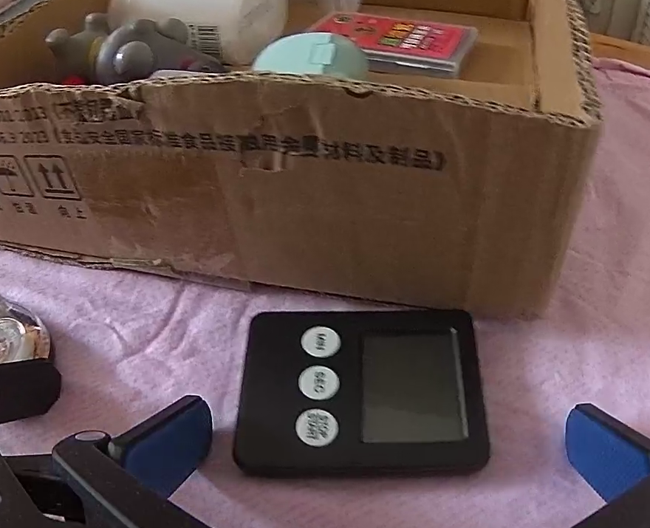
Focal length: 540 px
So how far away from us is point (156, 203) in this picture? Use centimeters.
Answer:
Point (156, 203) sits about 16.6 cm away.
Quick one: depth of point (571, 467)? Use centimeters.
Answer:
Maybe 13.4 cm.
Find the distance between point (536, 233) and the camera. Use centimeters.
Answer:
13.6 cm or so.
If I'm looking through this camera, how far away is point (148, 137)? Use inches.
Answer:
The camera is 5.8 in from point (148, 137).
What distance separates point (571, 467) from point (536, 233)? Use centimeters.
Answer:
Looks like 6.6 cm.
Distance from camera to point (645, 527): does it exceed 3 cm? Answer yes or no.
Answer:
yes
